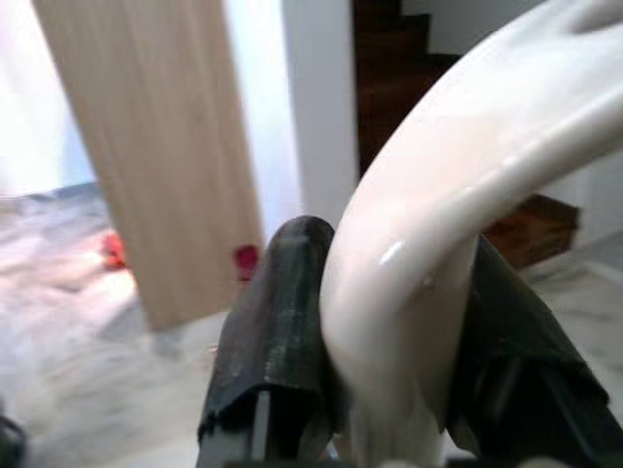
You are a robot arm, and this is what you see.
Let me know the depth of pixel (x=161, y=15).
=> Pixel (x=161, y=15) sits about 39.2 in away.
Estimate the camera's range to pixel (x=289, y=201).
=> That's 38.2 in.
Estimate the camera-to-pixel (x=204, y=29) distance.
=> About 41.3 in from the camera.
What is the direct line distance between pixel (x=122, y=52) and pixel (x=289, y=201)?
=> About 22.5 in apart.
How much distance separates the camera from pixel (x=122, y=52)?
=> Approximately 39.1 in.
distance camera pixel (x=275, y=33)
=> About 31.8 in.
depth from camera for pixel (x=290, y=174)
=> Around 36.1 in.
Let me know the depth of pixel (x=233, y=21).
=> Looks like 39.0 in.
